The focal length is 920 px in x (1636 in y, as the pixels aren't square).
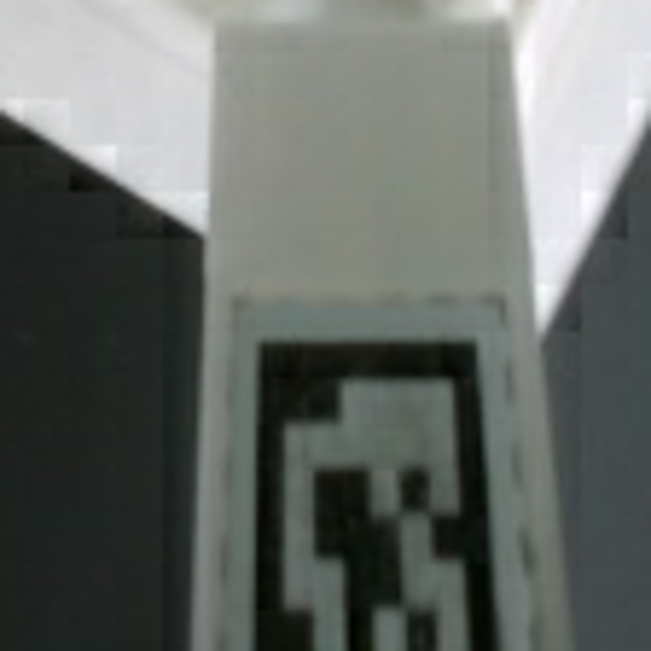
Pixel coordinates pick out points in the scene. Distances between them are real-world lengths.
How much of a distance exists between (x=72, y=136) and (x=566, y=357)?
130 mm

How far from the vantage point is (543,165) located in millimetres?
184

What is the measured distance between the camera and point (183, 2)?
17.7 cm

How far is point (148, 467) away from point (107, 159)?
0.083 meters

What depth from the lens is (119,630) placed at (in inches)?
11.01

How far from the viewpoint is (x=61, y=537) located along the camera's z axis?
0.264 meters

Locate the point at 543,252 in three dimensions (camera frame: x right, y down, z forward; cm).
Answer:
(4.5, -0.8, 19.2)

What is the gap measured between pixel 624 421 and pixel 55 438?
6.08 inches

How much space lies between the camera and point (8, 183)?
21.9cm

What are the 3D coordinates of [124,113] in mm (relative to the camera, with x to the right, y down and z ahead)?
(-39, -23, 179)

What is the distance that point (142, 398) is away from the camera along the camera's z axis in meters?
0.244

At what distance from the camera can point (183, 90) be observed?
0.583ft

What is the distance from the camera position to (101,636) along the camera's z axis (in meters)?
0.280

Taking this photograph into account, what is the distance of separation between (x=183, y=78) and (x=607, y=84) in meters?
0.081

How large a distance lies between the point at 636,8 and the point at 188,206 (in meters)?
0.088

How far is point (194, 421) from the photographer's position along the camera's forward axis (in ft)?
0.811

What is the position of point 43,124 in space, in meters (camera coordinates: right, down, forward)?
(-0.055, -0.022, 0.179)
